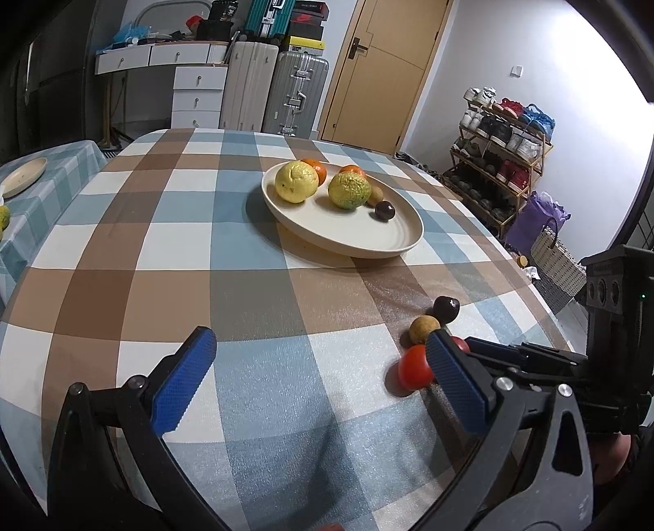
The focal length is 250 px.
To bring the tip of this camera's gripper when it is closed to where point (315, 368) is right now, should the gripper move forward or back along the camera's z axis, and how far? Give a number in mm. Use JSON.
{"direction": "forward", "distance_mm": 20}

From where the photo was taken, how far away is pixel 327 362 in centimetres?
15.6

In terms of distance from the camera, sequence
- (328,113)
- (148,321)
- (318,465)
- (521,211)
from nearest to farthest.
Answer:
(318,465) → (148,321) → (521,211) → (328,113)

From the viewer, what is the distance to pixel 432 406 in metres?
0.143

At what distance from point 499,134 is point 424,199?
1343 mm

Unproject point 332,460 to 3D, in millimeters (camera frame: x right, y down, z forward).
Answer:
(7, 114, 106)

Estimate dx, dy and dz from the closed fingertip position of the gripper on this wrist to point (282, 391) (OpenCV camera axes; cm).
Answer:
(-2.2, 4.6, 0.3)

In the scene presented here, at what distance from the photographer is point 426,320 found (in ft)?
0.582

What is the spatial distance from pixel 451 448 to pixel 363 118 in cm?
255.6

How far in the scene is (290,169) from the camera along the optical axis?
258 millimetres

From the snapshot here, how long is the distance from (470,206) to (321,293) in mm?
1730

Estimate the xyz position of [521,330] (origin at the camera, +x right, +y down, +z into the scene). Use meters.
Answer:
(0.254, 0.094, 0.231)

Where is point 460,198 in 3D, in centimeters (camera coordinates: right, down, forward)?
(96.6, -39.5, 151.4)

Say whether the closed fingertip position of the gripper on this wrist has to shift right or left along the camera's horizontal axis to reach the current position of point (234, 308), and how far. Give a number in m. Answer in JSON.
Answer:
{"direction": "left", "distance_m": 0.060}

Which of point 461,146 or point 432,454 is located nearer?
point 432,454

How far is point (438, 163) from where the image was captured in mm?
2082

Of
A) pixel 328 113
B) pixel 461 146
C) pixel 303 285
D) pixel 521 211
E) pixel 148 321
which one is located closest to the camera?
pixel 148 321

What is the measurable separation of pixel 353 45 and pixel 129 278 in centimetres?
239.8

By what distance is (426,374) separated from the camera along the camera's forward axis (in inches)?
5.54

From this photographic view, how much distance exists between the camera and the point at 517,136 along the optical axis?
1.069 metres

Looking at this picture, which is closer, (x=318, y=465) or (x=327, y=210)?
(x=318, y=465)

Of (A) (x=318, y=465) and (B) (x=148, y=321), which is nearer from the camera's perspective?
(A) (x=318, y=465)

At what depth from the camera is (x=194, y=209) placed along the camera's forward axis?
9.44 inches

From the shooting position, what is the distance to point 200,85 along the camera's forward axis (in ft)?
3.888

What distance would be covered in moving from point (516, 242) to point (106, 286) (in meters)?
1.659

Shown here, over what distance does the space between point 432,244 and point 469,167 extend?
175.0 cm

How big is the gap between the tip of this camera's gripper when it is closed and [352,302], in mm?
77
